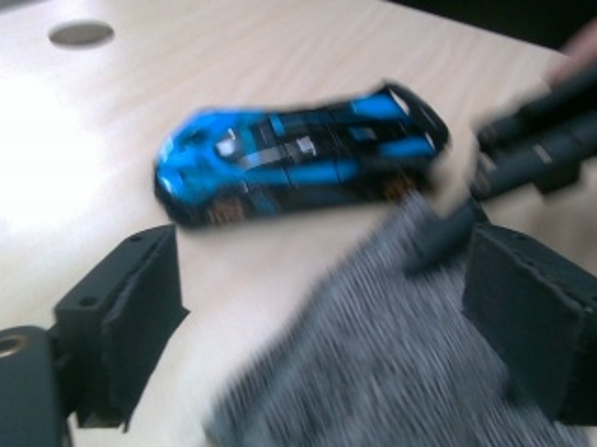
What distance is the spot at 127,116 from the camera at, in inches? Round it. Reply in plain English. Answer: The spot at 127,116 is at a depth of 10 in.
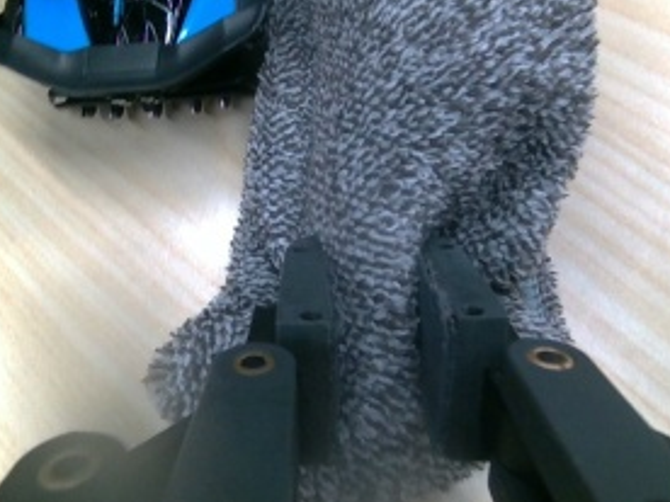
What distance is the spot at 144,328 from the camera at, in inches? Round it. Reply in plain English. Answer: The spot at 144,328 is at a depth of 5 in.
